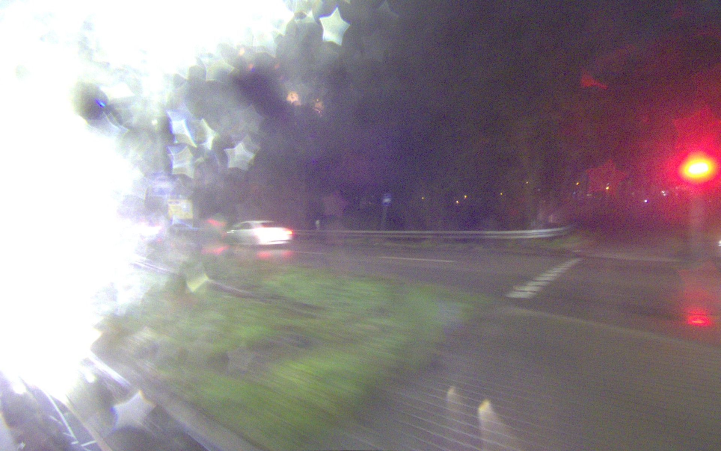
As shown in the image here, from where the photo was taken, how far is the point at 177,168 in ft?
31.2

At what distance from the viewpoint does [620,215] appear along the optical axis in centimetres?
3927

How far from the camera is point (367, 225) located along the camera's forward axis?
23.5 metres

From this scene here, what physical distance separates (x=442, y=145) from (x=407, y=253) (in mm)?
9393

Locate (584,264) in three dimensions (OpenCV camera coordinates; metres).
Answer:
(6.46, 1.08, 10.54)

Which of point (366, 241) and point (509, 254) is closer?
point (509, 254)

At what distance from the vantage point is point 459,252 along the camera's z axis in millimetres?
15623

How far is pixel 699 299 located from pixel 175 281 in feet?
30.6

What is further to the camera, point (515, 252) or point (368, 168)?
point (368, 168)

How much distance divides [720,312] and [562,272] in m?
3.99

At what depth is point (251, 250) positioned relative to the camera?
19.1 m

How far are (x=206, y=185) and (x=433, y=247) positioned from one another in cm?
1042

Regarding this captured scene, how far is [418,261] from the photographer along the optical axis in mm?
12009

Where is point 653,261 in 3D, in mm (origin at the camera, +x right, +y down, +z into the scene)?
(8636, 1045, 10819)

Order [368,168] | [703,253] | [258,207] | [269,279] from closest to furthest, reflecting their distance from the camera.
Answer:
[269,279] < [703,253] < [258,207] < [368,168]

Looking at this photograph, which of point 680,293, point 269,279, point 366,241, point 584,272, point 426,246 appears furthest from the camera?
point 366,241

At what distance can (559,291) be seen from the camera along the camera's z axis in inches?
255

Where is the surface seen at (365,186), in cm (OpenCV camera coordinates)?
(155, -546, 5620)

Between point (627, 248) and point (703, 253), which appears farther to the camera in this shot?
point (627, 248)

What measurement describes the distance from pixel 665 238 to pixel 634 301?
45.2ft

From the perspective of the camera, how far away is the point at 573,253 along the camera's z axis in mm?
13412

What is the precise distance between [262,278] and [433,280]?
3.60 meters

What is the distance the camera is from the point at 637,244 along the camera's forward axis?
47.7 ft
